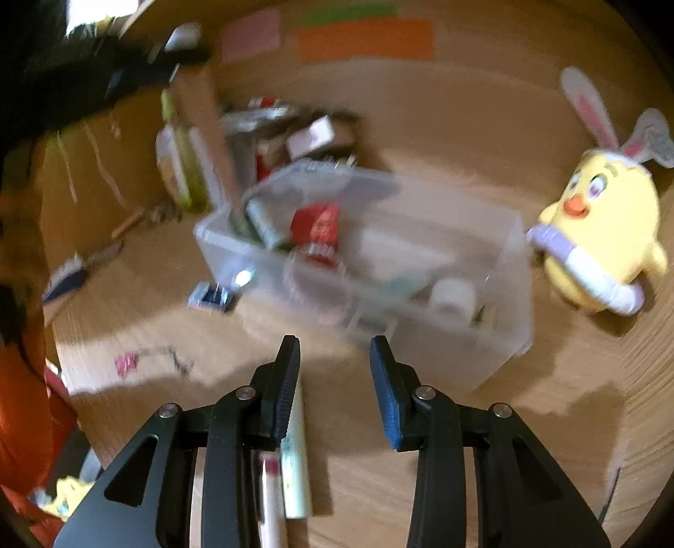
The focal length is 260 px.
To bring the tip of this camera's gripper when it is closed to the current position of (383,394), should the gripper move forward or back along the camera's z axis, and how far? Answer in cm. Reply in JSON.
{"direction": "back", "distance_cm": 4.2}

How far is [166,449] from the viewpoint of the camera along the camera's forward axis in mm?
47

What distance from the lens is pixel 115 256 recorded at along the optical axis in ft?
1.080

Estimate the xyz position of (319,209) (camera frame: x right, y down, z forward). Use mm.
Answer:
(-16, -84, 304)

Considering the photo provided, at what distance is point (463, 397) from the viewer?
0.531 feet

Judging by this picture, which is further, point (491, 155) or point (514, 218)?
point (491, 155)

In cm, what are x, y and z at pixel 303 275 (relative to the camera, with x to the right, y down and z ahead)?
(-1.8, -0.3, 16.6)

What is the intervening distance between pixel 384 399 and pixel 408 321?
66mm

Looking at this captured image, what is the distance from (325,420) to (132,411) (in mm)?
172

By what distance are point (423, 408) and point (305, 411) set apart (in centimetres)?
11.8

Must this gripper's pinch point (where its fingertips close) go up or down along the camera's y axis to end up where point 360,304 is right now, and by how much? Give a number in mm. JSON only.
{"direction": "up", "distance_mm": 22}

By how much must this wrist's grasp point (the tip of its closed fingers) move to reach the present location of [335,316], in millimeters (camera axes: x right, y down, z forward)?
(1, -11, 55)

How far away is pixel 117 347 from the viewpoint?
8.02 inches

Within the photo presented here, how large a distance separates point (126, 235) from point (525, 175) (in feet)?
2.177

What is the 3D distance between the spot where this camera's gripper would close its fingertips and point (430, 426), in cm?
7.2

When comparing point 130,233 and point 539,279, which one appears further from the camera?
point 130,233

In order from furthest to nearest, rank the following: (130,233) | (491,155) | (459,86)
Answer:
(130,233), (491,155), (459,86)

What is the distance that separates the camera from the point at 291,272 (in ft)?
0.560

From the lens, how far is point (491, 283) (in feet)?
0.777

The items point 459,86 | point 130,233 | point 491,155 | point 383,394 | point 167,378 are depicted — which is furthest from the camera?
point 130,233

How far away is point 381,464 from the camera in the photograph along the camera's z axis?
136mm

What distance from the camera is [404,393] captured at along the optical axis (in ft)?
0.263

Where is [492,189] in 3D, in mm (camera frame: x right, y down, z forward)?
(225, -127, 301)

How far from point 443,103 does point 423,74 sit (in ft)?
0.156

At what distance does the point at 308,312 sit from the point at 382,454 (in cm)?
12.0

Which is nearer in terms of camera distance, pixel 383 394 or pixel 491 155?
pixel 383 394

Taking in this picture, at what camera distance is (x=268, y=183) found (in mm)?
259
